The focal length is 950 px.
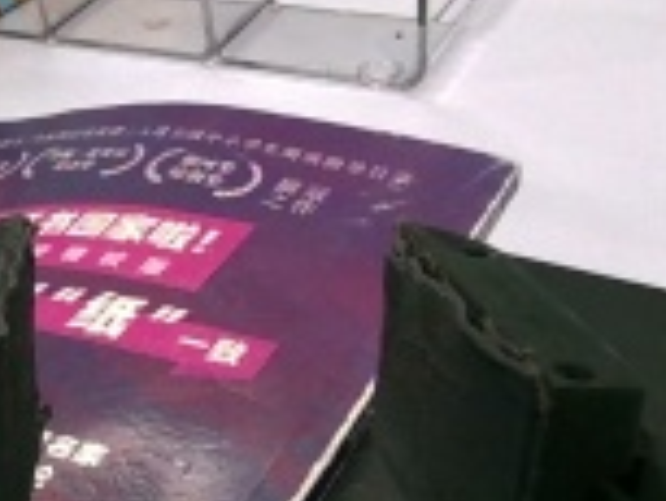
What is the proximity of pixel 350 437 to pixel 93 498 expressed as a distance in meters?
0.043

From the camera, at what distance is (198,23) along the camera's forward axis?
37.6cm

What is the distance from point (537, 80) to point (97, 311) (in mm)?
193

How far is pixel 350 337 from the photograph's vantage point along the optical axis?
0.173m

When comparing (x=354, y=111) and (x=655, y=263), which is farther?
(x=354, y=111)

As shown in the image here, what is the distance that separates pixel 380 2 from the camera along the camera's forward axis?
0.380m

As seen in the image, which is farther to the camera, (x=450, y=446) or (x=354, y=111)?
(x=354, y=111)

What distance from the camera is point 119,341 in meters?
0.174

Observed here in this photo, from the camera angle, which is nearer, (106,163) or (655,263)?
(106,163)

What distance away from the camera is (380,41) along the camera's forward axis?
0.351 metres

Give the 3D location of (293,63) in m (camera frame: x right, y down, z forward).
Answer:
(-0.015, -0.067, 0.342)

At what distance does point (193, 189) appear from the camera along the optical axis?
0.696 feet

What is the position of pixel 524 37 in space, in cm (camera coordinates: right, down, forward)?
(6.4, -7.4, 35.0)

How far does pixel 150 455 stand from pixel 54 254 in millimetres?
63

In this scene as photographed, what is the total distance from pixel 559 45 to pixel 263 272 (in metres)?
0.192

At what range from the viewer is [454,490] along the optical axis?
0.089 m

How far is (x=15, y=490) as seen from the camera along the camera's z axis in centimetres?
8.5

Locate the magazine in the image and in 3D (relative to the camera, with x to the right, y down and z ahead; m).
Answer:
(128, 267), at (-0.042, 0.004, 0.192)
